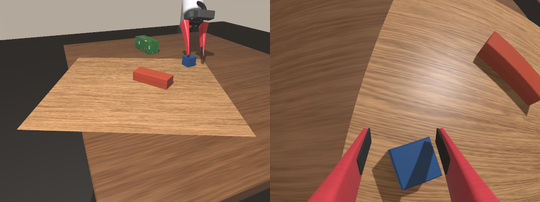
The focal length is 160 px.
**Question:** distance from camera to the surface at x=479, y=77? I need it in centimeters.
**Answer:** 18.8

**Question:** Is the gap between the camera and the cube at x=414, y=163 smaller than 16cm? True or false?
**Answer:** True

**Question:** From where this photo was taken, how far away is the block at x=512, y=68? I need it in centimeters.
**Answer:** 16.9

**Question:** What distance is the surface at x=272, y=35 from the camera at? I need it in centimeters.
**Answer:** 17.1

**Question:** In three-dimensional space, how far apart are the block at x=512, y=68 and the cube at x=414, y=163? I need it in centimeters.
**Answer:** 17.2

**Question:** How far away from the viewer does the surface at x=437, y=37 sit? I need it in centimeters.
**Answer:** 20.1

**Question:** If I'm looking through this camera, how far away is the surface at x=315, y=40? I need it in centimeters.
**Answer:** 17.6

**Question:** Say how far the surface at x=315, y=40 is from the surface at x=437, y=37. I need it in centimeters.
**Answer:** 16.9

